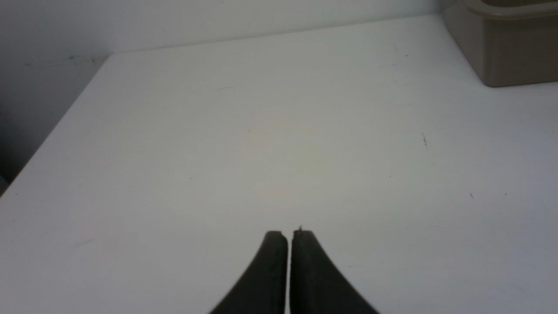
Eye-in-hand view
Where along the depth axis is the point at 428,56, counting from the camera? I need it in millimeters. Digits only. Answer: 450
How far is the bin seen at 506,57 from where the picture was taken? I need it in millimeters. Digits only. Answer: 354
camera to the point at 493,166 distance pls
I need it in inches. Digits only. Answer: 12.3
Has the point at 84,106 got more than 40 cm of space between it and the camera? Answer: Yes
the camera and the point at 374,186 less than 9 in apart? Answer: No
